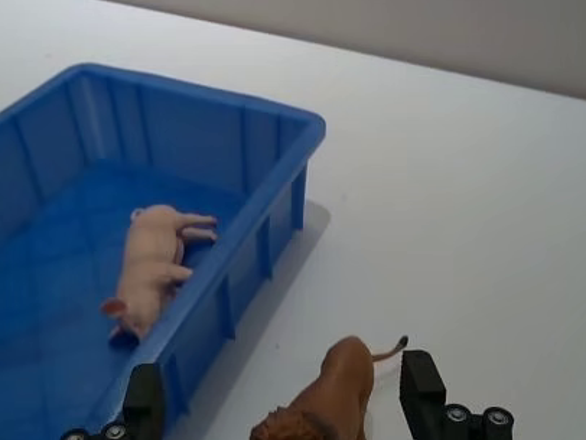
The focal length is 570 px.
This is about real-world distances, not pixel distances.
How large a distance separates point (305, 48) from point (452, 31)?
13.8 cm

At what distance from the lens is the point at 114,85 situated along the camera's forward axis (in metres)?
0.366

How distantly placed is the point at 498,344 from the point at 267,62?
34.5 cm

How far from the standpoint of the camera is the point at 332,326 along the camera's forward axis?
0.306 meters

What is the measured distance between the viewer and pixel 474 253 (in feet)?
1.160

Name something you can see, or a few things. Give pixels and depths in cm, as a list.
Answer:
- worktop (528, 214): 38.3 cm

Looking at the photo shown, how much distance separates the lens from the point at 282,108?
0.335 metres

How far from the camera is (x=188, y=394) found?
0.264 metres

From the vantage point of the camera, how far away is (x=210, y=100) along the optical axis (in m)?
0.344

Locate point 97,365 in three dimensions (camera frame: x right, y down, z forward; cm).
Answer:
(-9.9, 7.4, 28.2)

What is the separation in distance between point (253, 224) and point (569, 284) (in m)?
0.197

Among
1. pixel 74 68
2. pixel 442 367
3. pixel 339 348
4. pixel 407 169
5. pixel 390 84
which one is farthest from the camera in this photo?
pixel 390 84

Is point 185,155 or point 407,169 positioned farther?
point 407,169

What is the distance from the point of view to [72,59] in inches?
21.06

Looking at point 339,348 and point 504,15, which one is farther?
point 504,15

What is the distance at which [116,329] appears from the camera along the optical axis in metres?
0.291

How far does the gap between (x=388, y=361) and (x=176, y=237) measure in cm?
13.2

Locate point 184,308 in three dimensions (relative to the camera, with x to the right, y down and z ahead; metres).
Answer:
(-0.043, 0.035, 0.223)
